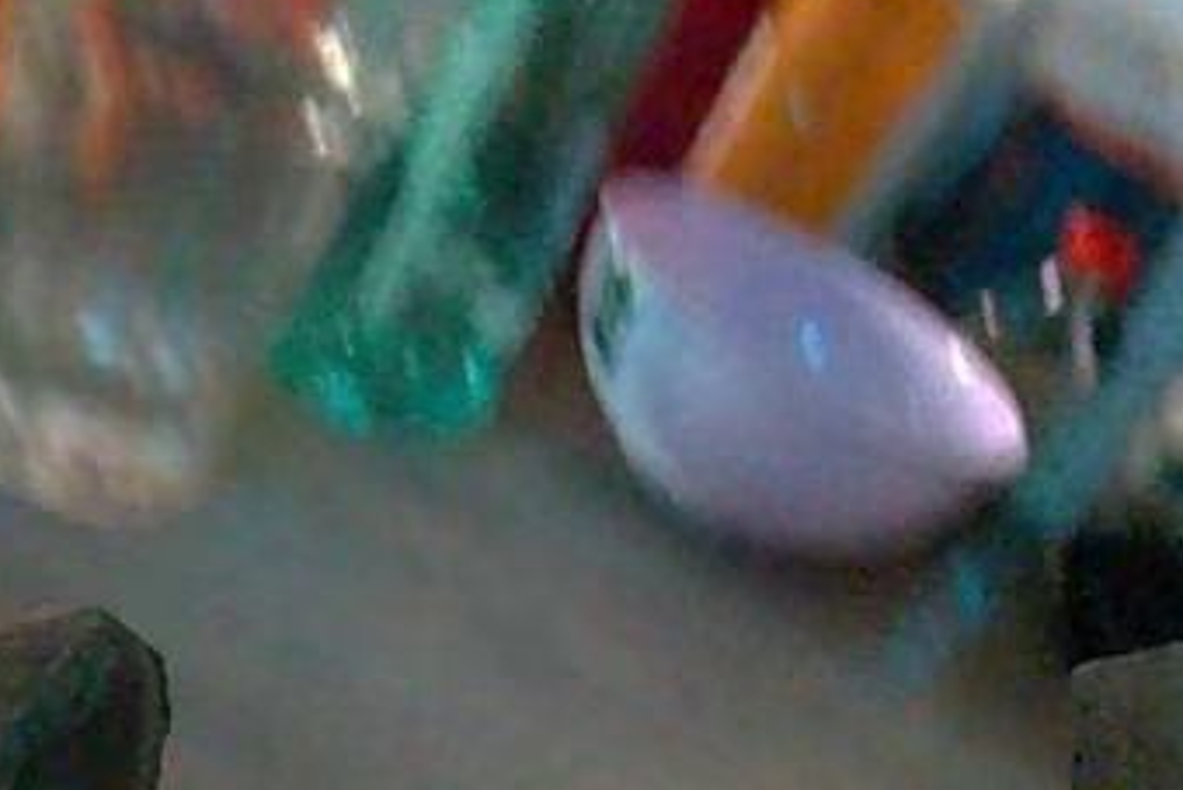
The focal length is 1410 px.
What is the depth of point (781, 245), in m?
0.439
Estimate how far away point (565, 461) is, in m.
0.389
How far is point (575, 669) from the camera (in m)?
0.315
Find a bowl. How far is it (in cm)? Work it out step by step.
Position in the image: (781, 388)
Opposite edges: (583, 303), (997, 485)
Apparent size = sqrt((997 - 583)^2 + (485 - 303)^2) = 452 px
Real size ≈ 12.3 cm
Depth = focal length * real size / apparent size = 1410 * 12.3 / 452 = 38.4 cm
